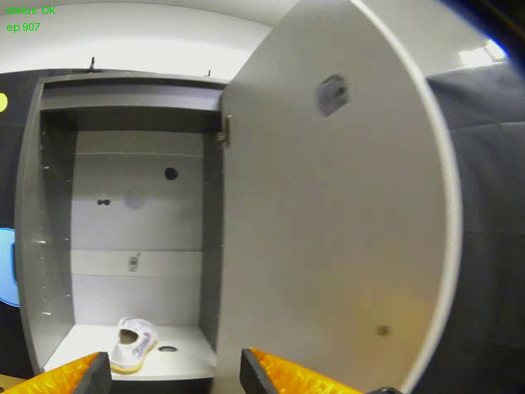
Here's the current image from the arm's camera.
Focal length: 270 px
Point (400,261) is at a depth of 0.158 metres.
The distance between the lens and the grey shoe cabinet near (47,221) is 0.398 metres.
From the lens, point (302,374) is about 0.102 metres away.
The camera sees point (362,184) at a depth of 0.199 metres.
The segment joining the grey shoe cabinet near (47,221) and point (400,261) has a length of 0.546 metres.
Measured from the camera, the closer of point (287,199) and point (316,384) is point (316,384).
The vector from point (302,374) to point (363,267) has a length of 0.105 metres.
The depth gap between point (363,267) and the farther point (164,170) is 0.476 metres.
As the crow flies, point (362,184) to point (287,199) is 0.106 metres.
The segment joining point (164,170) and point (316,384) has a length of 0.656 metres.
